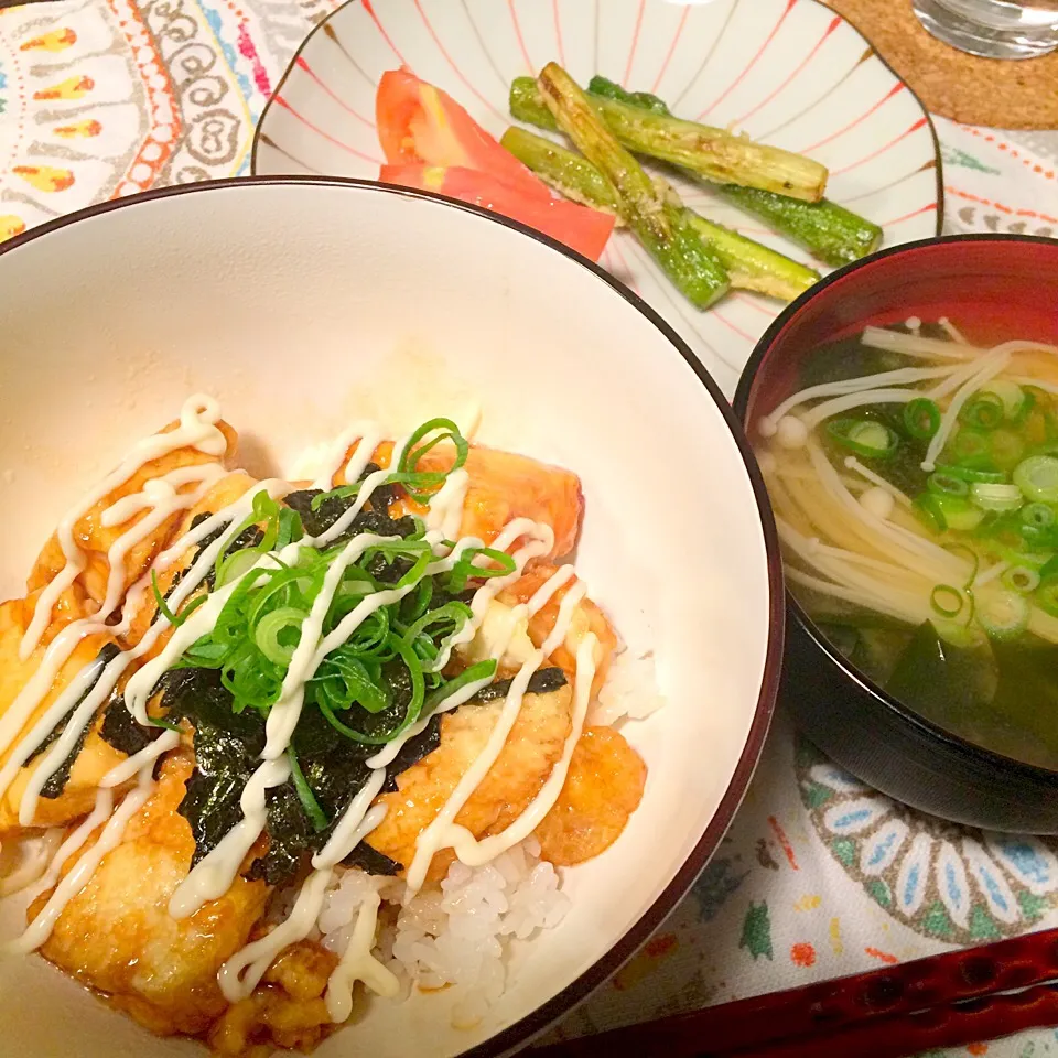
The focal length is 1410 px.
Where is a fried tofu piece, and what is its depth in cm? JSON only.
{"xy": [144, 928], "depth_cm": 21.4}
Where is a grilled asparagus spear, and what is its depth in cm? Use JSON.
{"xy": [603, 196], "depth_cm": 34.0}
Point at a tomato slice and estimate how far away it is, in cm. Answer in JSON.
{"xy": [510, 203], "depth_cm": 32.2}
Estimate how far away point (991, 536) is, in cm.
26.3
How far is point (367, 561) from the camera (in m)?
0.229
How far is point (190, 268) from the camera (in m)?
0.246
